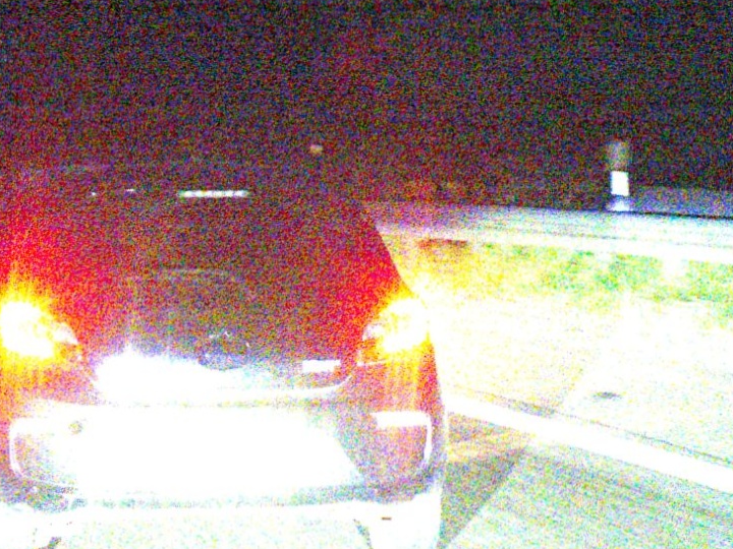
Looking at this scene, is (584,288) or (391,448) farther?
(584,288)

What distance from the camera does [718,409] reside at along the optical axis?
19.7 m

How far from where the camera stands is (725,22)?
108 ft

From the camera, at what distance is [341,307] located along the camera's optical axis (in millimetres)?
11279

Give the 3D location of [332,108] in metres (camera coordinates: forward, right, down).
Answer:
(76.61, -0.76, -3.63)

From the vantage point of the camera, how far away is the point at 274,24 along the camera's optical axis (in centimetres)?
7849

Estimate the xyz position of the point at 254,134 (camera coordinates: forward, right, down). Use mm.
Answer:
(76929, -2473, -3073)

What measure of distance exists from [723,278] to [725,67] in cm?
678

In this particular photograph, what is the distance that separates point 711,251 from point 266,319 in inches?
577

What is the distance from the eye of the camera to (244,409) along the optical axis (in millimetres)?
10827

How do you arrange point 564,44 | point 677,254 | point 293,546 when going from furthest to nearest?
point 564,44, point 677,254, point 293,546

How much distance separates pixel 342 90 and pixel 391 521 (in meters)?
66.1

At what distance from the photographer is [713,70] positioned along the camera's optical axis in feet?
108

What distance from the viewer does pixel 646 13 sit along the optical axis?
33.5 m

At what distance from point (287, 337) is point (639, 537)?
11.8 ft

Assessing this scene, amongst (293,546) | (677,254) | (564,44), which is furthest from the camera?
(564,44)

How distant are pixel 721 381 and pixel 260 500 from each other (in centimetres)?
1072

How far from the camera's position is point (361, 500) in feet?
36.0

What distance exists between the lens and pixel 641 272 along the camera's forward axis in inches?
1080

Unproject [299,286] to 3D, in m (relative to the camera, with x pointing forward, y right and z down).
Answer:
(11.77, -0.22, 0.04)

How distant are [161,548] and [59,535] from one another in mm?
316
